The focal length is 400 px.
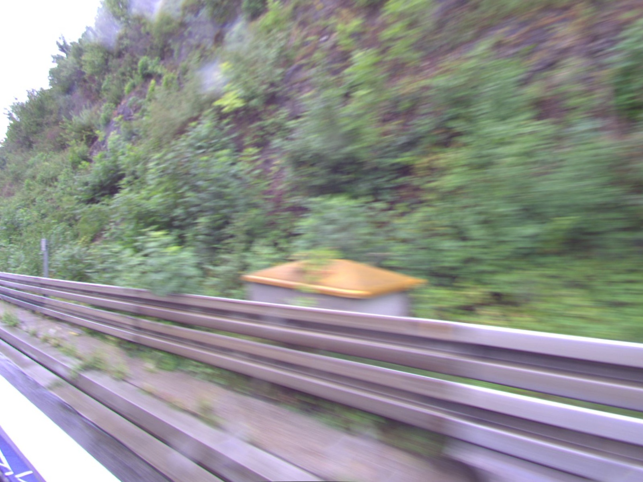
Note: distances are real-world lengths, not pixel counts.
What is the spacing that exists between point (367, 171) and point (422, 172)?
2.91 feet

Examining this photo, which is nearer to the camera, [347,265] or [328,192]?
[347,265]

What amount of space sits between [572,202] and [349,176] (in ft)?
11.0

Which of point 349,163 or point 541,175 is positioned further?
point 349,163

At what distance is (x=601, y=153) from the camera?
4.68 meters

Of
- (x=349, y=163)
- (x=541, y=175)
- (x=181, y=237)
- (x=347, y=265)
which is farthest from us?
(x=181, y=237)

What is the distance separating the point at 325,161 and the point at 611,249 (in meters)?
4.16

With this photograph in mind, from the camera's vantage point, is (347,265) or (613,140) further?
(613,140)

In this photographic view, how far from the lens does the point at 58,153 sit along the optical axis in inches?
1357

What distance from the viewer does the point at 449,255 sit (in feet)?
16.2

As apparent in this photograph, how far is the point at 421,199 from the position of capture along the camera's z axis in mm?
6427

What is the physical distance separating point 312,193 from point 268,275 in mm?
1563

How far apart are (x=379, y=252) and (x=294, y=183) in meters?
3.77

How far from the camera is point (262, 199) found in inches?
306

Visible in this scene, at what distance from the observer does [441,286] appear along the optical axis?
5.06 meters

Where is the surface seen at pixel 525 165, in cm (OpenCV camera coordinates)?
(272, -99, 545)

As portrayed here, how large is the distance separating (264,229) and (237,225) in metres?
0.52

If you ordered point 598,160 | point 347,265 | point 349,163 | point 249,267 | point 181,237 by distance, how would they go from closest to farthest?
point 347,265, point 598,160, point 249,267, point 349,163, point 181,237

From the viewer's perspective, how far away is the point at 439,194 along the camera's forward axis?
19.5 feet

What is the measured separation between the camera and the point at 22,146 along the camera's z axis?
38236mm

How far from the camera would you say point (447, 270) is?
503cm

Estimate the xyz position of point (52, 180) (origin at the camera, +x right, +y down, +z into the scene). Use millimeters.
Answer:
(-18174, -3937, 26524)

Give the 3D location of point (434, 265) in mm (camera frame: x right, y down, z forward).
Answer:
(1380, 294, 4950)
